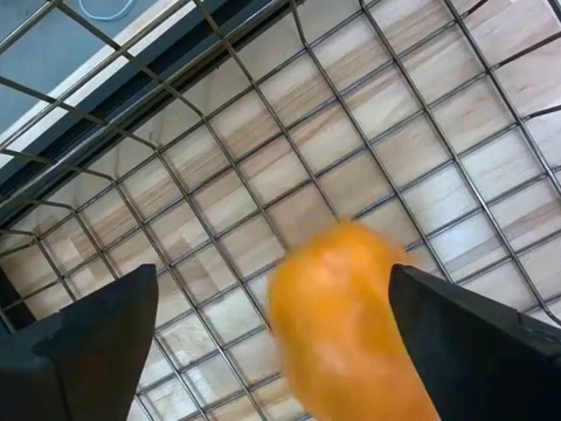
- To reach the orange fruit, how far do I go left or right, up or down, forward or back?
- 25 mm to the right, 35 mm down, 3 mm forward
